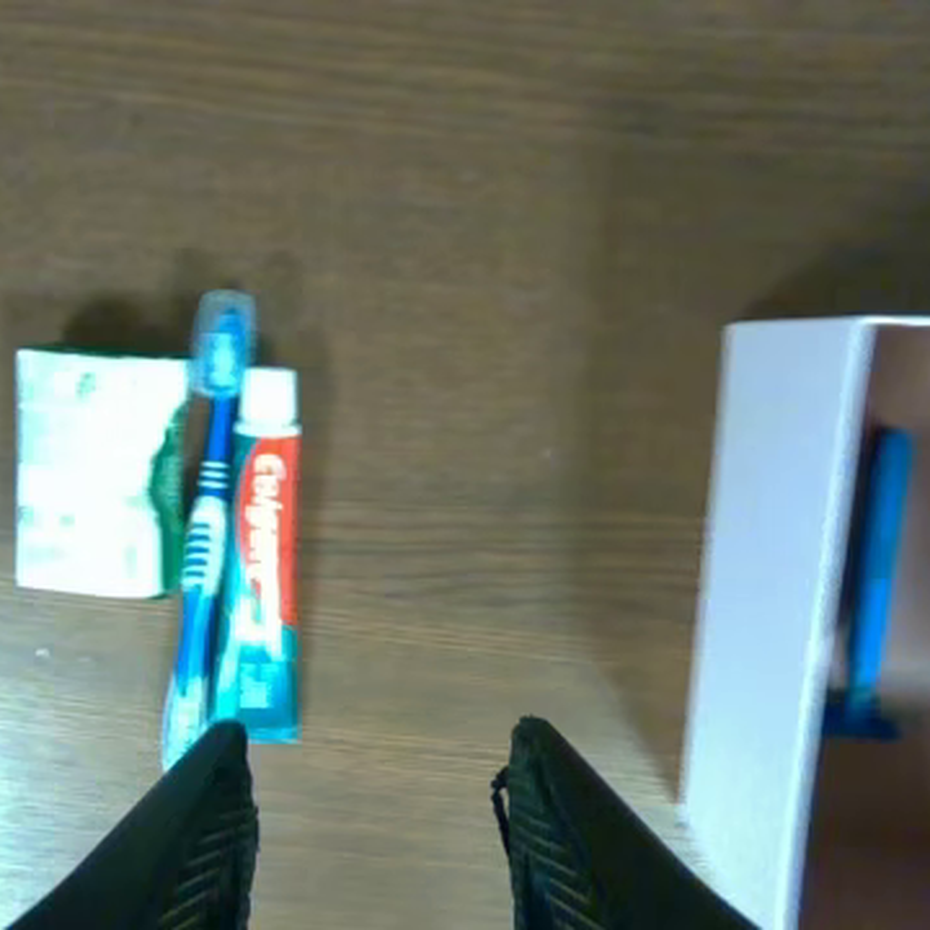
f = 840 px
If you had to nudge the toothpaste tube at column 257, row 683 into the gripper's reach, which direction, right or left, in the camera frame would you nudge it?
Right
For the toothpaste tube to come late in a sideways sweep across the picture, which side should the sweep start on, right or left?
Right
